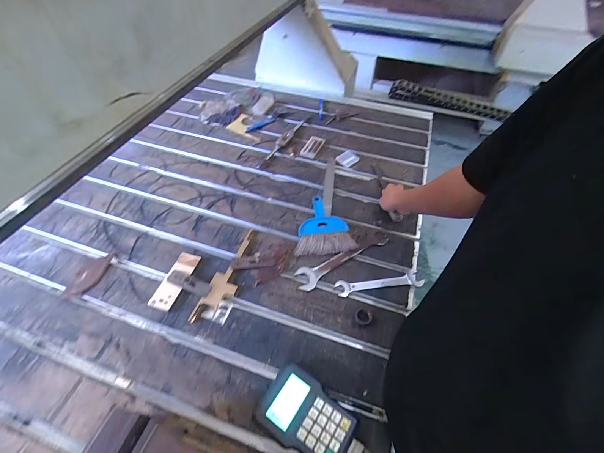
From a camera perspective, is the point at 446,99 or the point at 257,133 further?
the point at 446,99

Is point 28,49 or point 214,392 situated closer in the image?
point 28,49

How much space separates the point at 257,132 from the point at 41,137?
2.278ft

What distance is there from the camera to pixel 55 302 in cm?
59.0

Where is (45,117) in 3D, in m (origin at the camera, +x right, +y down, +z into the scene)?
(-0.288, -0.123, 0.322)

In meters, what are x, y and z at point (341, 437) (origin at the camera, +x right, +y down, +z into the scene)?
(0.060, 0.318, 0.432)

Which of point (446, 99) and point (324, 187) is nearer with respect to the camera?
point (324, 187)

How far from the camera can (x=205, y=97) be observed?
1141 mm

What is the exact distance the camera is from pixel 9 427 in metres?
0.460

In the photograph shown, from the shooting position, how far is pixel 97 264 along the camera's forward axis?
0.646m

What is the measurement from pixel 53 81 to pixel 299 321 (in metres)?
0.518

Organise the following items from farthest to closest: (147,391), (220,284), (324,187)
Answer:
(324,187) → (220,284) → (147,391)

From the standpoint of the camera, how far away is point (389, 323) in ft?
1.866

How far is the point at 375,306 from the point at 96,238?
674 mm

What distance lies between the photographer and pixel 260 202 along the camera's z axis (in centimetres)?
78.4

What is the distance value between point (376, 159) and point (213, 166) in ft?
1.652

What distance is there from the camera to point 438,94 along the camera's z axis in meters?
2.002

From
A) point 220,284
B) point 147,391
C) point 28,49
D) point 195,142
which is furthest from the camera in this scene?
point 195,142

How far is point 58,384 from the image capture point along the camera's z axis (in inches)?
19.71

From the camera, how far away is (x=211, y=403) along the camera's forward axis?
480mm

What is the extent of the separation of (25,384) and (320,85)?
1345mm

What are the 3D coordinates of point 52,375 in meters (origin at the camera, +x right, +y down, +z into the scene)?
(-0.442, 0.264, 0.507)

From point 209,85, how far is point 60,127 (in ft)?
3.004
